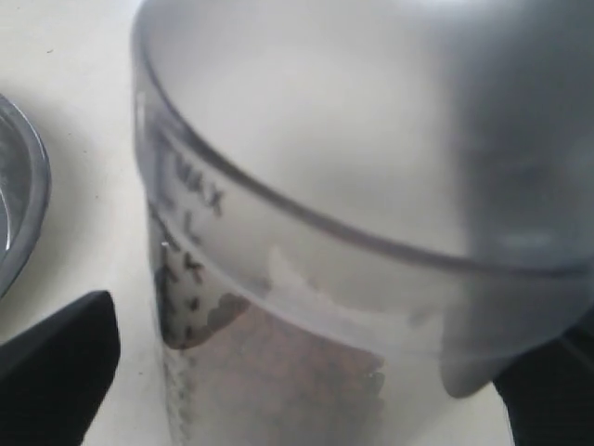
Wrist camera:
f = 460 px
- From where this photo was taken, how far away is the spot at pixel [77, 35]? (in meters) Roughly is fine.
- Depth: 0.35 meters.
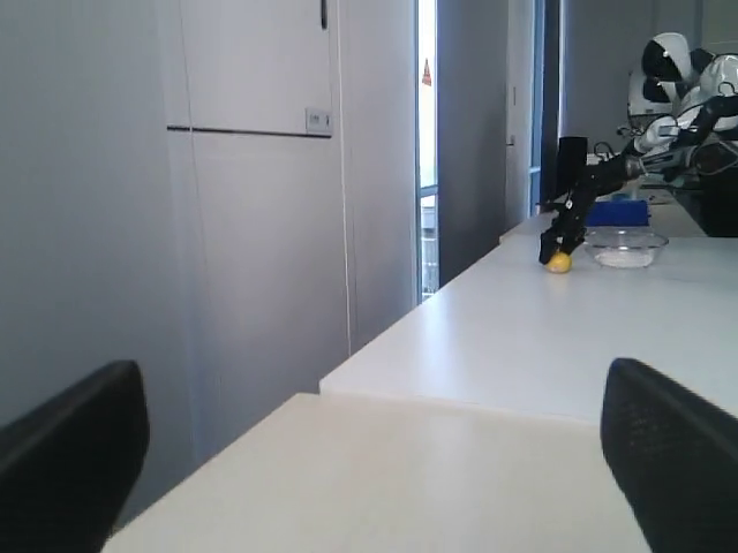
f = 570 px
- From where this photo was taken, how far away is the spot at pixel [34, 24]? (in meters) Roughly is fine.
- Depth: 0.77 meters.
